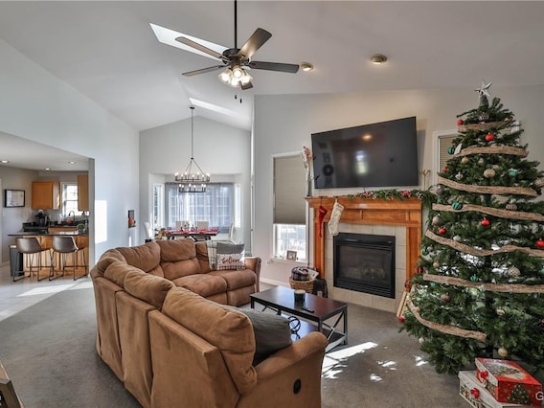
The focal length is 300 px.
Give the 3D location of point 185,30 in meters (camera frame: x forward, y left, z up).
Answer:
(3.75, 1.10, 2.20)

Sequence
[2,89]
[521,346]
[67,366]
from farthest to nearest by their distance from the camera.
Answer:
[2,89] > [67,366] > [521,346]

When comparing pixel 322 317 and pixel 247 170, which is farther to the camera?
pixel 247 170

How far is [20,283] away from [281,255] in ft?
16.0

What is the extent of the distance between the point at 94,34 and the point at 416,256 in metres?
5.13

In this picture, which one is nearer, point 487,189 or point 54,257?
point 487,189

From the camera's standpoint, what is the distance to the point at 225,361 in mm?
1472

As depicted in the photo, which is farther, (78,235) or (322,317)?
(78,235)

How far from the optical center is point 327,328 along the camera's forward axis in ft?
11.4

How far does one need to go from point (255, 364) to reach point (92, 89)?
5.66m

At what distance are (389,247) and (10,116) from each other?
210 inches

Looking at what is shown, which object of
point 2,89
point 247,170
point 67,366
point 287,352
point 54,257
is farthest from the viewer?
point 247,170

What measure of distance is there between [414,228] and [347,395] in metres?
2.51

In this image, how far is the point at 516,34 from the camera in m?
2.69

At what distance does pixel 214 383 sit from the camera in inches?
56.8

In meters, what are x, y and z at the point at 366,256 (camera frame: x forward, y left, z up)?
(4.62, -1.44, -0.80)

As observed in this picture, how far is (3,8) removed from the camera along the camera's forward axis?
9.99 ft

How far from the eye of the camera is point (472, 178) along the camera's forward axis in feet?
8.08

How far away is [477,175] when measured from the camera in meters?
2.43

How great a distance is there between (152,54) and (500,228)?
4820 millimetres

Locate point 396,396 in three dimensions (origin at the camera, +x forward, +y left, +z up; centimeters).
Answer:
(236, -97, -150)

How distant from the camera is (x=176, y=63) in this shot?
4842 millimetres

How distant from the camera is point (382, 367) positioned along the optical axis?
110 inches
